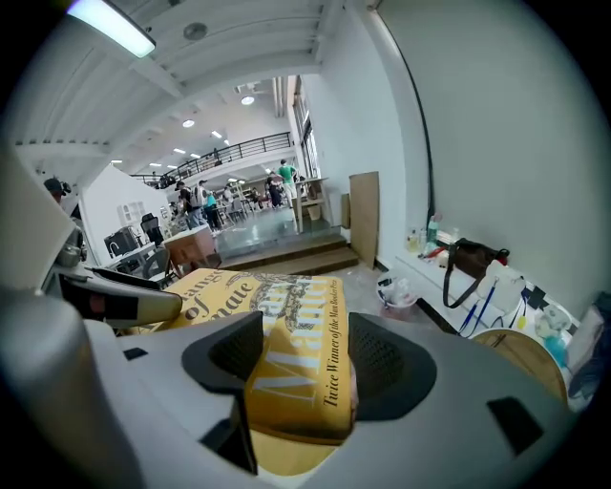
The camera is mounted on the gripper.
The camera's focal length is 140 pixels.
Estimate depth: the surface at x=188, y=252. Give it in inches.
65.3 inches.
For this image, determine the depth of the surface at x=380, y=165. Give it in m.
1.068 meters.
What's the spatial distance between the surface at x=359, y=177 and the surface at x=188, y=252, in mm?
2366 millimeters.
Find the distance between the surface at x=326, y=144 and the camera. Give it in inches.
85.7 inches.
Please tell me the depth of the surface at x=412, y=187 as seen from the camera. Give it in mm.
854 millimeters.
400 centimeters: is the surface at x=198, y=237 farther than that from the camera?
No.
